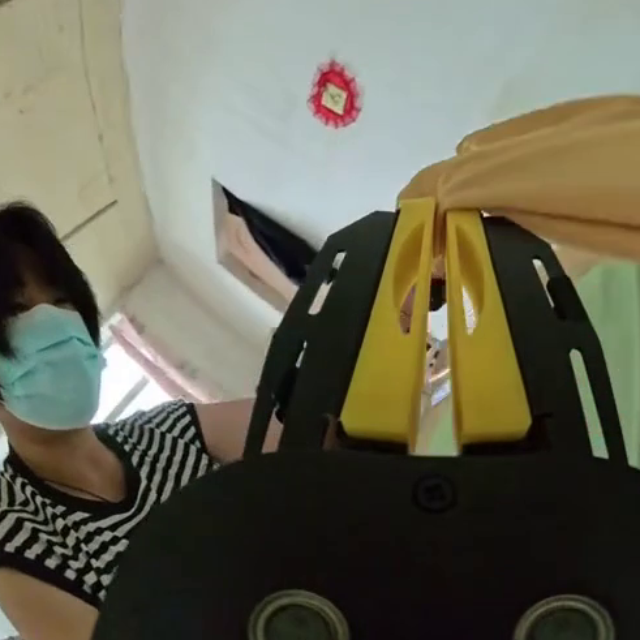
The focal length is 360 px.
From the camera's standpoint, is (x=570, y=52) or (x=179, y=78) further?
(x=179, y=78)

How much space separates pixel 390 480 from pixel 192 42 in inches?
69.86

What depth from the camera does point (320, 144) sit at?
1.290 meters

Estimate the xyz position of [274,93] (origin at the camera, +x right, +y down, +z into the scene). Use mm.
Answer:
(-220, -825, 1219)

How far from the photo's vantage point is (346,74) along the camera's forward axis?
0.996 meters

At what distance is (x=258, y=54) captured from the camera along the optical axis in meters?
1.117

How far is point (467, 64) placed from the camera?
2.526 ft

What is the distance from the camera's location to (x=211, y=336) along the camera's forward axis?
4.386m

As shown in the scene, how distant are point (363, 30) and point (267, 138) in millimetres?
682

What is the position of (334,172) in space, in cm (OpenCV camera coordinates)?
(3.9, -57.2, 137.1)

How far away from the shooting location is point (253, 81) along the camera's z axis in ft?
4.058

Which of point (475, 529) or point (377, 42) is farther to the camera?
point (377, 42)

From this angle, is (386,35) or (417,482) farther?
(386,35)

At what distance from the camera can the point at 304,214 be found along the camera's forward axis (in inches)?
66.77

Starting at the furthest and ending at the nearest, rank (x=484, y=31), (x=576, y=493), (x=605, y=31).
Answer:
(x=484, y=31) > (x=605, y=31) > (x=576, y=493)

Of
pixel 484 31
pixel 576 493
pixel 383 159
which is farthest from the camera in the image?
pixel 383 159

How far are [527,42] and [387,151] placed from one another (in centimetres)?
61.1

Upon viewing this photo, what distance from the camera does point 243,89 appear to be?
51.18 inches

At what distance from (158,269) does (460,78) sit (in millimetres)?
4439

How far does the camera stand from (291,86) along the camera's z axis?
114.8cm

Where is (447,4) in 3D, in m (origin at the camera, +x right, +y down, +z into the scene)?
(0.286, -0.812, 0.663)

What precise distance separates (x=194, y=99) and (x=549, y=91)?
5.115ft

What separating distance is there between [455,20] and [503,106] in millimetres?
291
